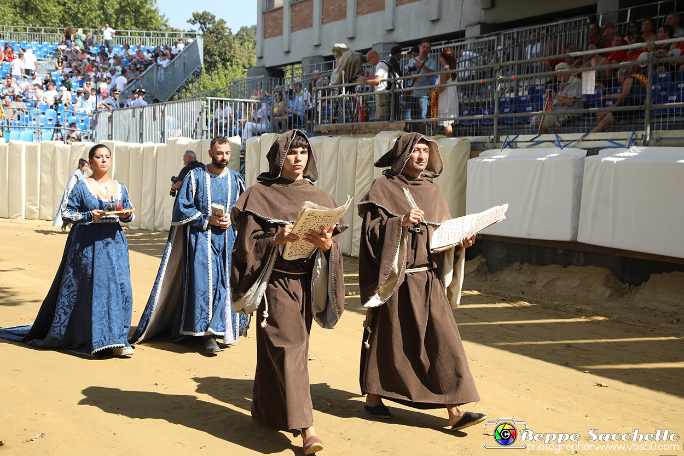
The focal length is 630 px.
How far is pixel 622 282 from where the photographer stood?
8.74m

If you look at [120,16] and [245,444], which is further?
[120,16]

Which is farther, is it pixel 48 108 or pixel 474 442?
pixel 48 108

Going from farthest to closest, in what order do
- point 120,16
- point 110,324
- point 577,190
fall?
point 120,16 > point 577,190 > point 110,324

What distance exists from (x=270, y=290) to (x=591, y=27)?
9583mm

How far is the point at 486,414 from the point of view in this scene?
482 cm

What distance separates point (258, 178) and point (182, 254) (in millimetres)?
2553

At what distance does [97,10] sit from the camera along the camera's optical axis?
50.8 metres

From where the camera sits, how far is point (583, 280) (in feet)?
30.0

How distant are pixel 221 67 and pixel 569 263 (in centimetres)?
4842

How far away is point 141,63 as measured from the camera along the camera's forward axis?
30641 mm

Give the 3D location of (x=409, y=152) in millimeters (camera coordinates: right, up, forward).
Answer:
(495, 557, 4641)

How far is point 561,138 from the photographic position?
9531mm

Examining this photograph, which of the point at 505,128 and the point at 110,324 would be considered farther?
the point at 505,128

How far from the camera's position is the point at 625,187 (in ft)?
26.7

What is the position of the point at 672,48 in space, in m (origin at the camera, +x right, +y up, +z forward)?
(4.65, 2.52, 8.83)

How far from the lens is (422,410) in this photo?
4.98m

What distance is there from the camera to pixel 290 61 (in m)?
23.6

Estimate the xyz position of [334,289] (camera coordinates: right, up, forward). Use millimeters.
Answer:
(-53, -417, 4238)

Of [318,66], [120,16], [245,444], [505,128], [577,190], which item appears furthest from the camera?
[120,16]

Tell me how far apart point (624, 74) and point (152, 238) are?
1207 centimetres

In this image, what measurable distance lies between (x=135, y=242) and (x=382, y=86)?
7282 mm

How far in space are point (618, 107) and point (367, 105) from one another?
19.5 ft
